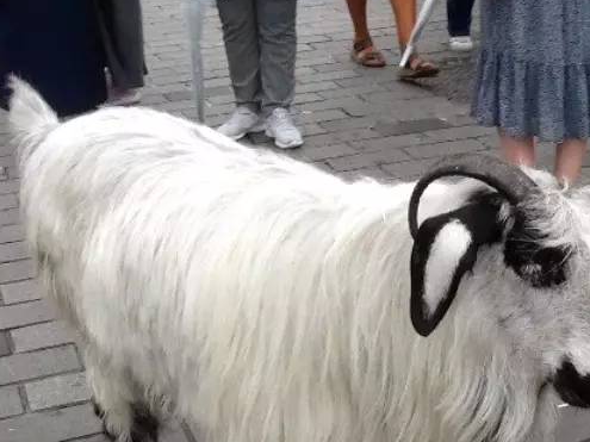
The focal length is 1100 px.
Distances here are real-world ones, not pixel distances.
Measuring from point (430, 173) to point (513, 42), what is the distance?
112 inches

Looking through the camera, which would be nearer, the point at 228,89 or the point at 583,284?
the point at 583,284

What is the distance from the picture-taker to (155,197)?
9.83 feet

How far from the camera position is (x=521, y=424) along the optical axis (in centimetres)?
240

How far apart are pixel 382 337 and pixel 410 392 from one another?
0.14 m

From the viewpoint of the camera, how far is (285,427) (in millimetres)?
2561

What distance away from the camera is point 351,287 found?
8.11 feet

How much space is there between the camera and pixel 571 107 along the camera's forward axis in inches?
193

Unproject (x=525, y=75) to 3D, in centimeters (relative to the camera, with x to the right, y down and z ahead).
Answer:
(102, -64, 489)

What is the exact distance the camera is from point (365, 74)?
7879mm

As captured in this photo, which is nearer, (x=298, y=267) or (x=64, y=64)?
(x=298, y=267)

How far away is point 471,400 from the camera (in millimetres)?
2369

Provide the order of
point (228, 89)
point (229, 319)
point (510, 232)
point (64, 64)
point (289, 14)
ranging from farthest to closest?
point (228, 89)
point (289, 14)
point (64, 64)
point (229, 319)
point (510, 232)

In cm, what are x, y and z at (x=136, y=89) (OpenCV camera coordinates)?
(-80, -65, 571)

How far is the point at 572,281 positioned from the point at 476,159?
33 cm

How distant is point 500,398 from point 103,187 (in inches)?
53.6

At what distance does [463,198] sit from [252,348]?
2.10 ft

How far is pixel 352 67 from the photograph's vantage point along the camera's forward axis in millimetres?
8079

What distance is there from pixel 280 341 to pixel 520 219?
66cm

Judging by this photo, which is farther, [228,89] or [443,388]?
[228,89]

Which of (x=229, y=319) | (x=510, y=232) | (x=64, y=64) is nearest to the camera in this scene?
(x=510, y=232)

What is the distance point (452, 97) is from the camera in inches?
284

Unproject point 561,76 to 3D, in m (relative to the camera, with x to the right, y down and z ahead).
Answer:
(1.17, -0.63, 4.83)
